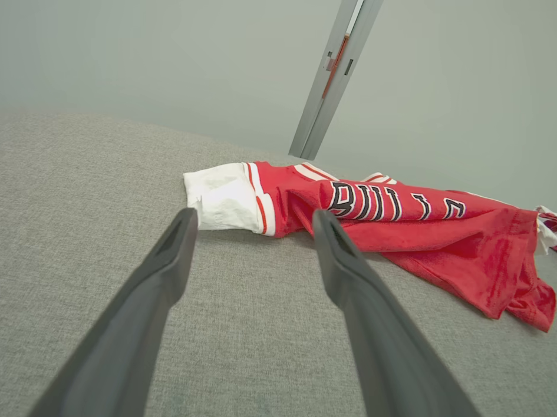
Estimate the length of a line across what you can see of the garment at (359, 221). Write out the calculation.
True span ≈ 36.3 cm
Opposite edges: (184, 174), (536, 270)
Span in pixels = √((536 - 184)² + (270 - 174)²) = 365 px
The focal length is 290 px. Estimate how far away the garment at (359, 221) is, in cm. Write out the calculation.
Depth = focal length × true span / span in pixels = 290 × 36.3 / 365 = 28.8 cm
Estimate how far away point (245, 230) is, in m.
0.27
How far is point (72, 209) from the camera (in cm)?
23.9
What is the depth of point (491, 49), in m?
0.63
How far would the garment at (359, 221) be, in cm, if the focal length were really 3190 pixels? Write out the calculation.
Depth = focal length × true span / span in pixels = 3190 × 36.3 / 365 = 317.3 cm
